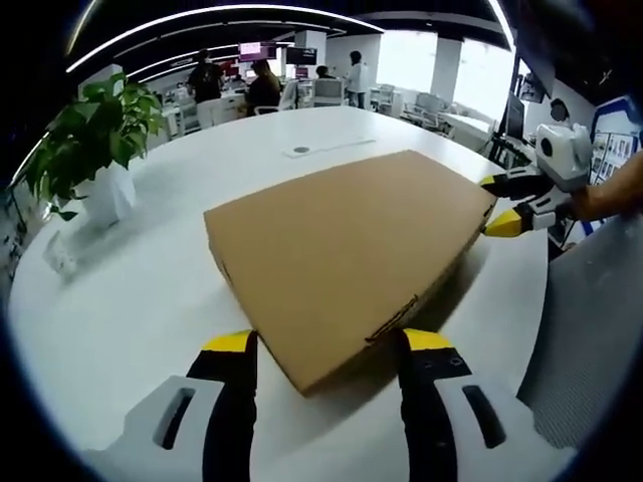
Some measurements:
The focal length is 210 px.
measured depth of the spot at 222,84 (centimetres)	187.6
the spot at 235,115 to the spot at 294,245 straight line (centimetres)	312.1
the spot at 441,376/the spot at 294,245 closer to camera	spot at 441,376
